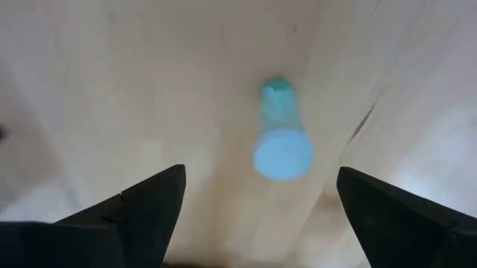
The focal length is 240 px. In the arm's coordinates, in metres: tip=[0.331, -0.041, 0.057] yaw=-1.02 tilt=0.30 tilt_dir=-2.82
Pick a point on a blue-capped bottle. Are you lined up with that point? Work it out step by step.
Blue-capped bottle: pixel (282, 139)
Spot straight below the gripper: (262, 174)
Gap right in the picture ≈ 0.007 m
Gap up in the picture ≈ 0.019 m
Picture right, in the arm's axes = (cos(yaw), sin(yaw)) = (cos(-1.02), sin(-1.02)) = (0.523, -0.852)
Picture up, in the arm's axes = (-sin(yaw), cos(yaw)) = (0.852, 0.523)
Move = gap right · picture right + gap up · picture up = 0.007 · (0.523, -0.852) + 0.019 · (0.852, 0.523) = (0.020, 0.004) m
Goal = tip + move = (0.331, -0.041) + (0.020, 0.004) = (0.351, -0.037) m
Length of the move = √(0.020² + 0.004²) = 0.02040 m
Lined up (within 0.02 m)? 0.02040 ≥ 0.02, so no
